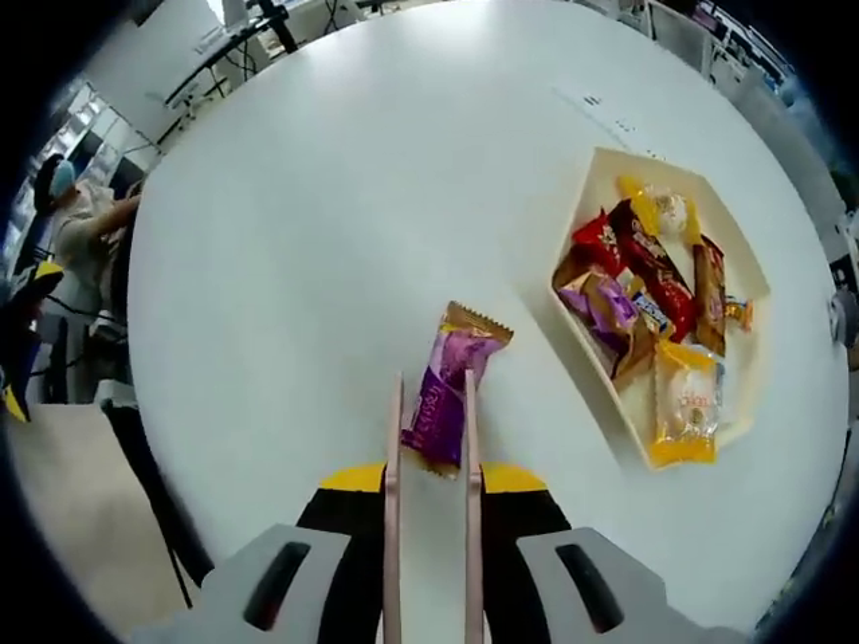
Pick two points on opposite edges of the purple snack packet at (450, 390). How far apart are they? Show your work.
True span: about 8.2 cm
Endpoints: (423, 460), (481, 315)
Span in pixels = sqrt((481 - 423)^2 + (460 - 315)^2) = 156 px
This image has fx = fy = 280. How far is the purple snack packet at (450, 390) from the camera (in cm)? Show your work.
Depth = focal length * true span / span in pixels = 280 * 8.2 / 156 = 14.7 cm
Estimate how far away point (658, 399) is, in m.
0.117
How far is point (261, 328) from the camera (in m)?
0.170
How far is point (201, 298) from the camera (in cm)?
18.4
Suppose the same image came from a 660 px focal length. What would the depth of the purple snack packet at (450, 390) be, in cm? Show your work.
Depth = focal length * true span / span in pixels = 660 * 8.2 / 156 = 34.7 cm
